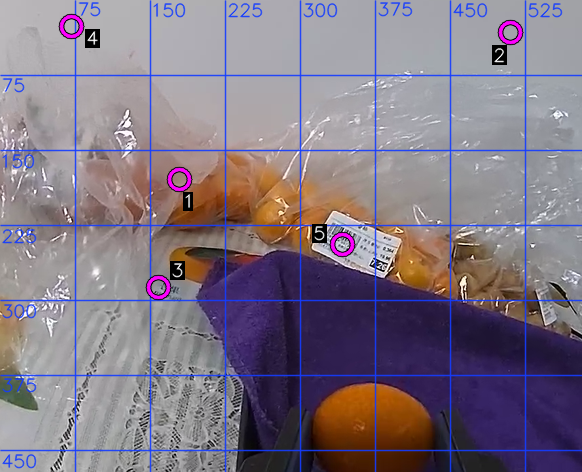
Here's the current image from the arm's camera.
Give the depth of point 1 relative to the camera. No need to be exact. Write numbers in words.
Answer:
Twenty-seven centimetres
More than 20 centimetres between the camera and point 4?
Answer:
Yes
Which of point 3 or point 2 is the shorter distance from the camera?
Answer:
Point 3
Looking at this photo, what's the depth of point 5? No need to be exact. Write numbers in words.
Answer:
Thirty centimetres
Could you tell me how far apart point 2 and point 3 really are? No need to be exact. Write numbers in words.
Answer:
Thirty-seven centimetres
